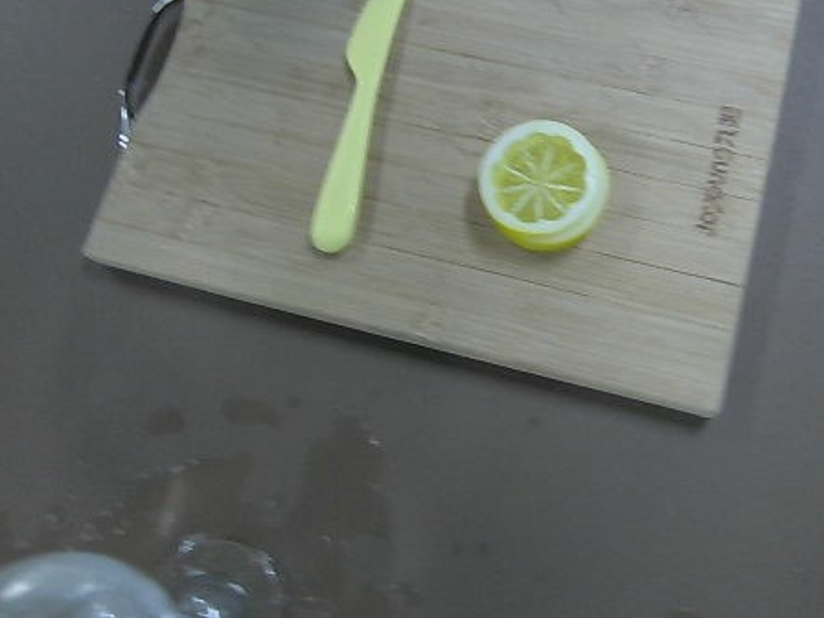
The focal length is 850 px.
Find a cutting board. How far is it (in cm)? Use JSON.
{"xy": [655, 52], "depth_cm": 44.7}
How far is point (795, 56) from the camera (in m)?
0.458
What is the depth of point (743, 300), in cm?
42.6
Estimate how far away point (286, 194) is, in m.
0.438
